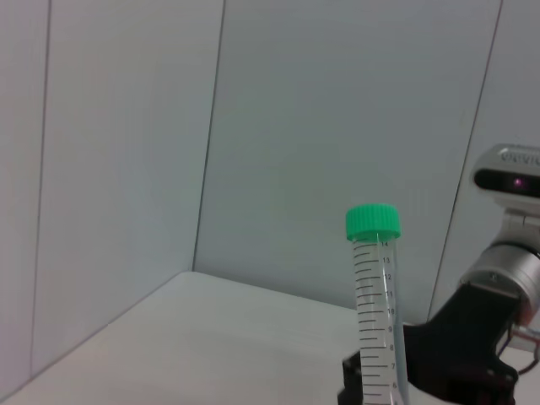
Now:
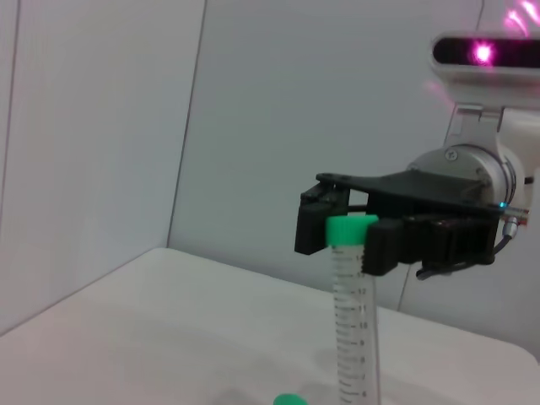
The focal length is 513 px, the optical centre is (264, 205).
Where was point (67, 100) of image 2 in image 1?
[93, 143]
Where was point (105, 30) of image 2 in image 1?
[126, 71]
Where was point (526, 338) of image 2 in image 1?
out of view
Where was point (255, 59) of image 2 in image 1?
[271, 83]
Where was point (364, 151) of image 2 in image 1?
[384, 168]
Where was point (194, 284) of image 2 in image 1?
[222, 310]
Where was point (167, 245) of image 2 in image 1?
[193, 269]
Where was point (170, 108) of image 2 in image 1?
[191, 136]
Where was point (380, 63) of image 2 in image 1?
[396, 81]
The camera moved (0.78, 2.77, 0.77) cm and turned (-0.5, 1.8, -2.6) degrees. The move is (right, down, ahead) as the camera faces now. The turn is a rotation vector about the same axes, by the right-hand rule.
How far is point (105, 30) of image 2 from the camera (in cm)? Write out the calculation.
Same point in image 1: (126, 71)
Lens distortion: small
Corrected for the turn = (126, 71) rotated by (0.5, -1.8, 2.6) degrees = (115, 58)
Parallax in y = 58 - 30 = 28 px
Pixels from centre = 58 - 205 = -147 px
Depth = (focal length * move down - pixels from centre * move ahead) / parallax = (513 * 2.77 - (-147) * 0.77) / 28 = (1421.01 - (-113.19)) / 28 = 1534.2 / 28 = 54.8 cm
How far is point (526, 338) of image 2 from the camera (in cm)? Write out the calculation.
Same point in image 1: out of view, so can't triangulate
Estimated depth: about 76.6 cm
